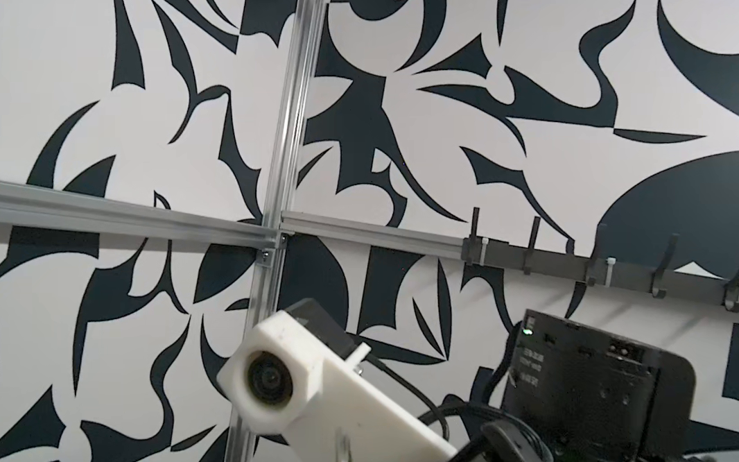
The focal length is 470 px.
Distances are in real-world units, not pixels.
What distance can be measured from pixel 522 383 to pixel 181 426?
57.6cm

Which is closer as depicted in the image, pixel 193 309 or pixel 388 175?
pixel 193 309

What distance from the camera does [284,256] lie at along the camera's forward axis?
30.84 inches

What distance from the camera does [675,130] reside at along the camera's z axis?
645 mm

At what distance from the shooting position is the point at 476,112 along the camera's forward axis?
0.717 meters

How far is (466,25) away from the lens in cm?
73.3

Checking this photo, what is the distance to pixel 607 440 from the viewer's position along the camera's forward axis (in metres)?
0.186

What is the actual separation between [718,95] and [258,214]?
2.145 ft

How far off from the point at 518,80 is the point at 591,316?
1.078 feet

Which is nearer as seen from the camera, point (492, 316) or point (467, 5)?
point (492, 316)

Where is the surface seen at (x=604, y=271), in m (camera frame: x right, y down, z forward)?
(0.305, 0.051, 0.631)

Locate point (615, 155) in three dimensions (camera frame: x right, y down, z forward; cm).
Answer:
(33.1, -9.4, 66.1)

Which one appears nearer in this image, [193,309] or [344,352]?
[344,352]

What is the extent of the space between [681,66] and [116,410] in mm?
818

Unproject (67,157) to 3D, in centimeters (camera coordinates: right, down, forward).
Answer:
(-28.3, -6.4, 41.7)

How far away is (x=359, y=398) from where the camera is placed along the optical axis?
16.2cm

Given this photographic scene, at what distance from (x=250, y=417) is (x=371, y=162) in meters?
0.611

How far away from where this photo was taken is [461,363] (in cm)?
68.9

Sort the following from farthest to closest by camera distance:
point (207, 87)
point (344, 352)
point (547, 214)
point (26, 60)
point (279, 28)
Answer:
point (279, 28), point (547, 214), point (207, 87), point (26, 60), point (344, 352)

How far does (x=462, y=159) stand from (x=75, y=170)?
511 millimetres

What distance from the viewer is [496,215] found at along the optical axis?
0.695 metres

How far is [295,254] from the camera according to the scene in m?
0.778

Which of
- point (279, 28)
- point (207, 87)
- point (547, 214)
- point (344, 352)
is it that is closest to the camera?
point (344, 352)
